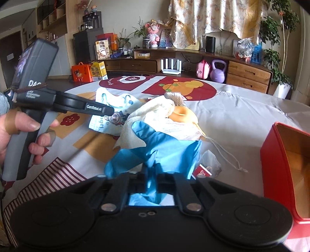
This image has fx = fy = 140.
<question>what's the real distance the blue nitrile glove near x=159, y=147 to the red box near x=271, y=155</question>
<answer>7.2 inches</answer>
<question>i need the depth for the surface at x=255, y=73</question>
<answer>45.0 inches</answer>
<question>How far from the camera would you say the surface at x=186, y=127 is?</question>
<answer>9.1 inches</answer>
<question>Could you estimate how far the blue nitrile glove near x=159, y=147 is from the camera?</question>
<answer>5.6 inches</answer>
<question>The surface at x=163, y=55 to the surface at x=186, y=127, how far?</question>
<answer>68.6 inches</answer>
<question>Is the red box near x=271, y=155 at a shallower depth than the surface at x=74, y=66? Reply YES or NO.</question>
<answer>YES</answer>
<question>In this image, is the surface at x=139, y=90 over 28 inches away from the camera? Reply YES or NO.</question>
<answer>NO</answer>
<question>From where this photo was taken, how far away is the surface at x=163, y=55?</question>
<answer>65.9 inches</answer>
